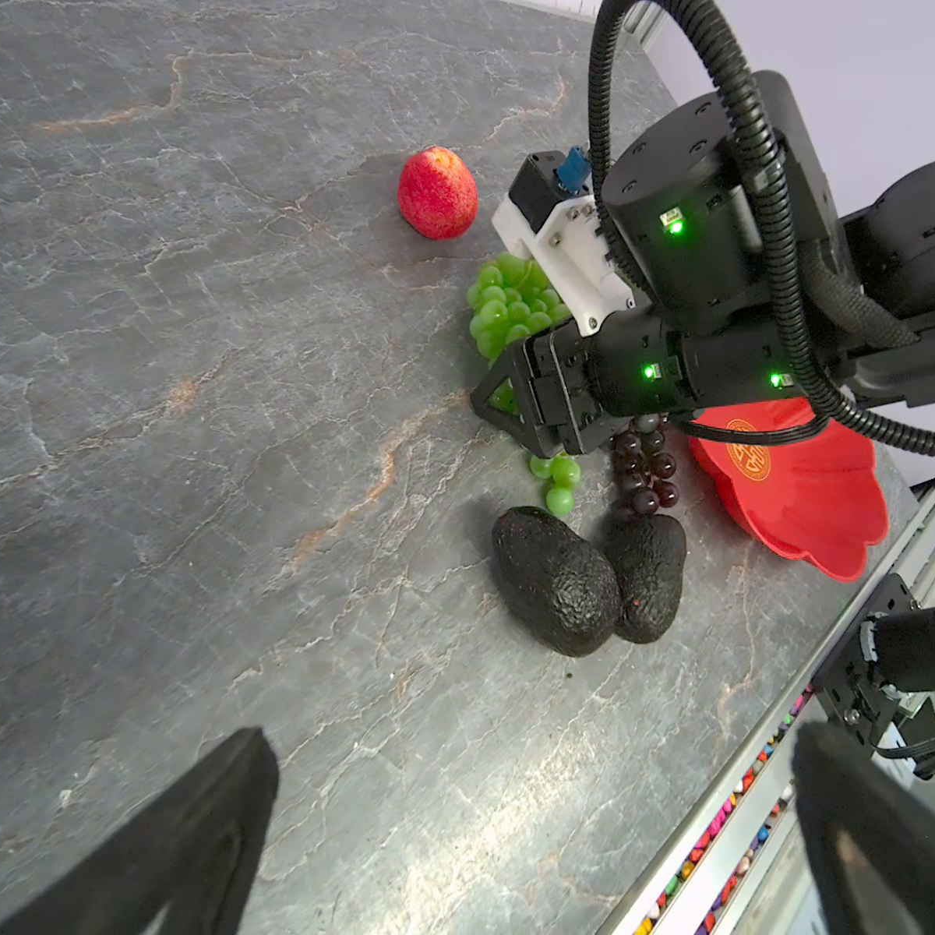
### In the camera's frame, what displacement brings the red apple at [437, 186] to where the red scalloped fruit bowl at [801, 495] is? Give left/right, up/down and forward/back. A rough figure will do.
Right 328 mm, down 208 mm, forward 143 mm

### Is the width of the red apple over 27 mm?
Yes

